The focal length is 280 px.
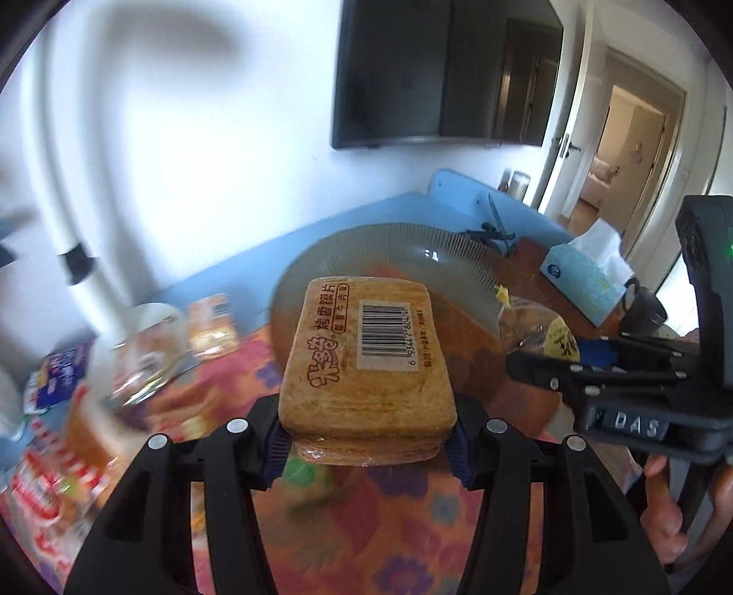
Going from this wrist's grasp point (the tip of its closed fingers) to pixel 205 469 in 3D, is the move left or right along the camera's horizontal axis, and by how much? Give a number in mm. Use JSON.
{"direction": "left", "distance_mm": 41}

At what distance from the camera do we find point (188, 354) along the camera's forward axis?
0.219 metres

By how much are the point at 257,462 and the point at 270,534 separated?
16.1cm

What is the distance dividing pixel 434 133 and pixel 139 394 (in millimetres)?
492

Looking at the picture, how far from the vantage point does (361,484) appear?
0.621ft

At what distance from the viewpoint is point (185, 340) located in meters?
0.226

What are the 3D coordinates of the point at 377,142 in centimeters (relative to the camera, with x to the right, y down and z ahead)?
(1.4, -19.8, 31.0)

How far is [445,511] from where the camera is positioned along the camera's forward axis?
0.572 feet

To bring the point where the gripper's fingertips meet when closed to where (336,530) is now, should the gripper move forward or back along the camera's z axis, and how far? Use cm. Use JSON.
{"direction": "forward", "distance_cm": 2.9}

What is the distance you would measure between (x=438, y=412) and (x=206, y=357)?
23.2 cm

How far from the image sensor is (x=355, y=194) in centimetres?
48.9

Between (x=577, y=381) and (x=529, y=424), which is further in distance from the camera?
(x=529, y=424)

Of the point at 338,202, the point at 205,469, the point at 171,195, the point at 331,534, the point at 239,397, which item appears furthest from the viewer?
the point at 338,202

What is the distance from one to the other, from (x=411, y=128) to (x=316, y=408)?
0.376 m

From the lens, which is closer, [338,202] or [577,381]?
[577,381]

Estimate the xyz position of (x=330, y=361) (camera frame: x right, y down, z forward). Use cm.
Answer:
(-1.2, 2.0, 9.6)

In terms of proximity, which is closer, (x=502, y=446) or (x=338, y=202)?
(x=502, y=446)

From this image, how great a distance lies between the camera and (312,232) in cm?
43.9

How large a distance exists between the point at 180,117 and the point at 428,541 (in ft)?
1.523

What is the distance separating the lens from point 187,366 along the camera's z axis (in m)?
0.224

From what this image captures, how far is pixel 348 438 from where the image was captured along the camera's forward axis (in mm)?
82

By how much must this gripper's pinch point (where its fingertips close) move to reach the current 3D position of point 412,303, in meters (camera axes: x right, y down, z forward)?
(0.020, -0.035, -0.011)

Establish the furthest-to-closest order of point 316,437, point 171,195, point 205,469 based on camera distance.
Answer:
point 171,195
point 316,437
point 205,469

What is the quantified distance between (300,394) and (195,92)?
328 millimetres

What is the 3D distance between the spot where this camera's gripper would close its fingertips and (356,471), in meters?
0.120

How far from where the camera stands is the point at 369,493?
0.185 metres

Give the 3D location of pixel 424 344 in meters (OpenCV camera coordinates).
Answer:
(0.022, 0.016, 0.103)
